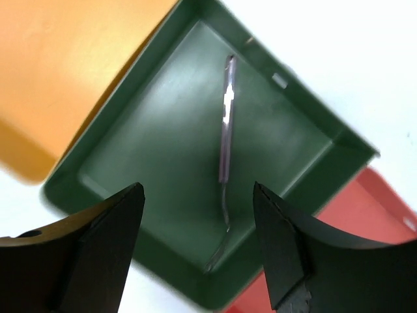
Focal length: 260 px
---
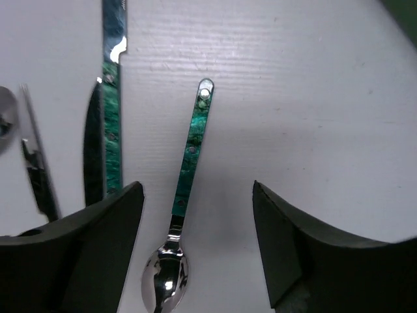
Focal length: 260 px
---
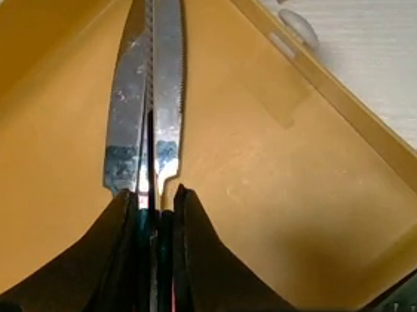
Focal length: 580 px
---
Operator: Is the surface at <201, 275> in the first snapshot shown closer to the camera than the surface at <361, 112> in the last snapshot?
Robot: no
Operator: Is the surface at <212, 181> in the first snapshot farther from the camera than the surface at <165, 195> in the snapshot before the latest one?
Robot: yes
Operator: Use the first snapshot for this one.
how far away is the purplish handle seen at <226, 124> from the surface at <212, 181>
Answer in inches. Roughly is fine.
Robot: 2
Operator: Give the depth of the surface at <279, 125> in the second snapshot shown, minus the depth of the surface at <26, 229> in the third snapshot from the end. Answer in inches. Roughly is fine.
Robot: -2
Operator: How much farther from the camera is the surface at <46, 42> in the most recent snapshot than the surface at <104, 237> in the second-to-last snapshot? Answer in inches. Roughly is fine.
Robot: 7
